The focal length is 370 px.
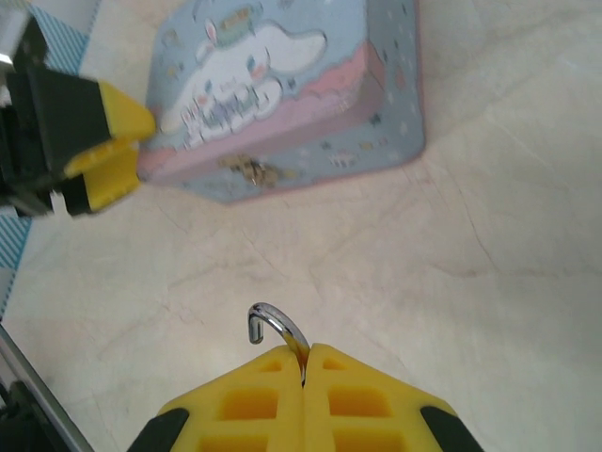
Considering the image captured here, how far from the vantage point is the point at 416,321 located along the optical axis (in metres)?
0.186

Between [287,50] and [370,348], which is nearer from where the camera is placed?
[287,50]

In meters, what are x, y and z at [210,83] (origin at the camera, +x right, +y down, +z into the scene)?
(-0.049, -0.082, 0.211)

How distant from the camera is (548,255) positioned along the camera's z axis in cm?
15.8

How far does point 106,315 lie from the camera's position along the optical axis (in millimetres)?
378

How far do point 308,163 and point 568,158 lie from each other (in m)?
0.122

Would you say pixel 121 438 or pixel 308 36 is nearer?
pixel 308 36

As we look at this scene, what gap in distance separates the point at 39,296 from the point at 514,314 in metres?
0.571

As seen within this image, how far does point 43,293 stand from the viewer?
1.636 feet

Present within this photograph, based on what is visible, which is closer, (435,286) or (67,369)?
(435,286)

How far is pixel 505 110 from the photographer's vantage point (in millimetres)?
181

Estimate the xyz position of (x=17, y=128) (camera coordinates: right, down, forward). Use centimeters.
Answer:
(-15.3, -5.4, 20.0)

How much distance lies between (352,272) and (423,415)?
0.507ft

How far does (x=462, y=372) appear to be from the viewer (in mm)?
169

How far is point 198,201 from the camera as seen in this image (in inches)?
12.70

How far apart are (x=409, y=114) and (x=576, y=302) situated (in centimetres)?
11.0

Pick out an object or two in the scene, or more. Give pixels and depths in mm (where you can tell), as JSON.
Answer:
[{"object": "padlock", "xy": [275, 322]}, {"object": "small clasp", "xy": [252, 169], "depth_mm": 211}, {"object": "tin", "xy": [282, 85], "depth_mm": 172}]

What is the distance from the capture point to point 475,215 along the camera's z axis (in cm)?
18.0
